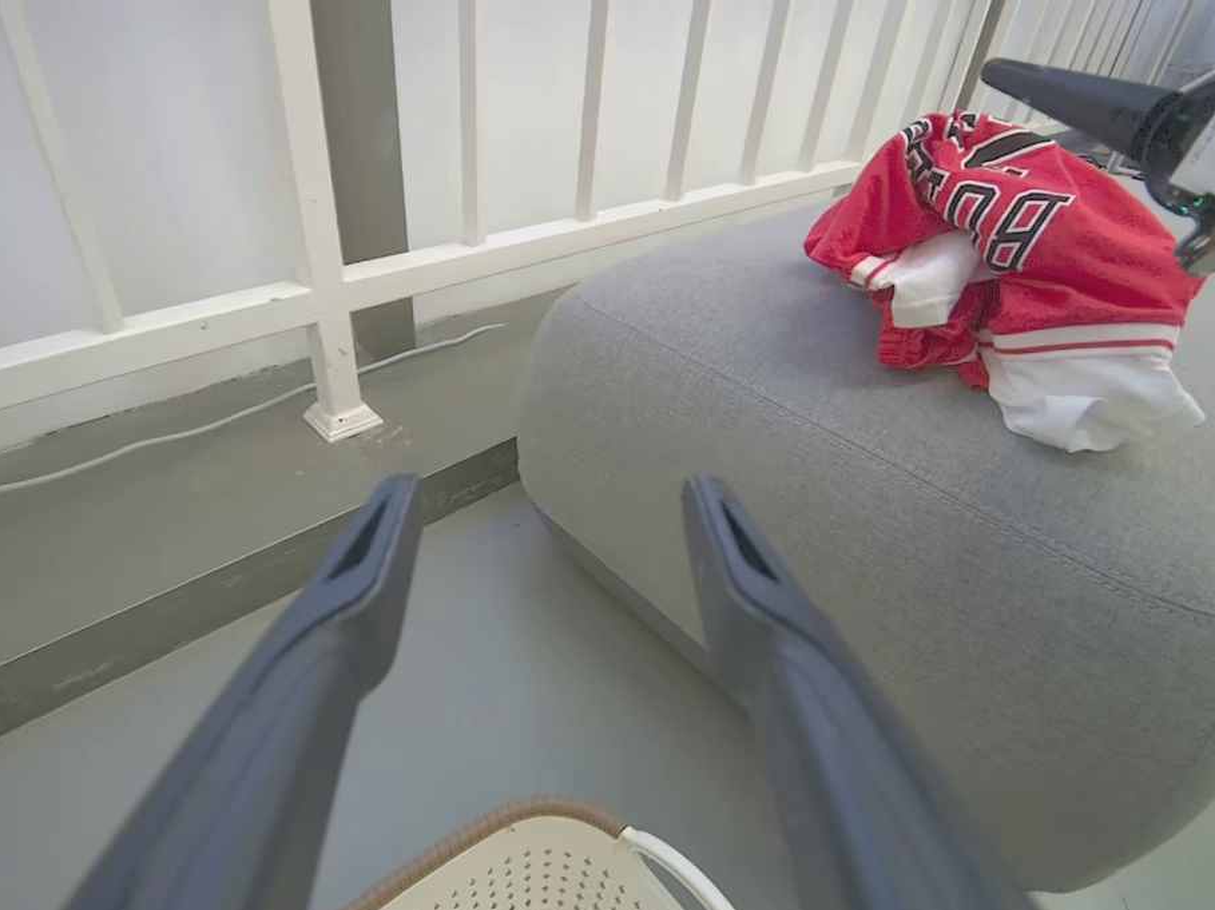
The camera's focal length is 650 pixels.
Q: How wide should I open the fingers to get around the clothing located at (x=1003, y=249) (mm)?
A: Around 186 mm, I'd say.
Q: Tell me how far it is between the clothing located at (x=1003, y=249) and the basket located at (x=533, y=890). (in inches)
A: Approximately 19.1 in.
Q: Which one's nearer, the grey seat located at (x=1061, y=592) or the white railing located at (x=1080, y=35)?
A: The grey seat is closer.
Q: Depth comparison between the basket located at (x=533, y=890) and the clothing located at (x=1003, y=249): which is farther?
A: The basket is further.
